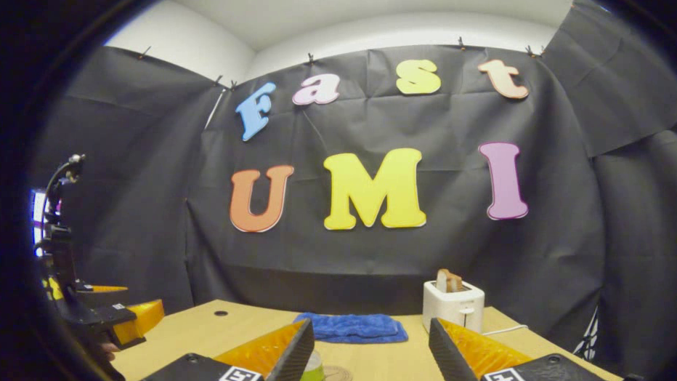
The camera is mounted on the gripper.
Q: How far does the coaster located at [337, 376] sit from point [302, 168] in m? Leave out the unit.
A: 0.830
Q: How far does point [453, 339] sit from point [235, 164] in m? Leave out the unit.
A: 1.202
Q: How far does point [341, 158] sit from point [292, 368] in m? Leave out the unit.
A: 0.858
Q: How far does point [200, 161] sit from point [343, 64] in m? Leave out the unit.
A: 1.005
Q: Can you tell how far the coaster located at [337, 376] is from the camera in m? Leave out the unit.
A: 0.334
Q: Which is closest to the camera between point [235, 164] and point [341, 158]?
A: point [341, 158]
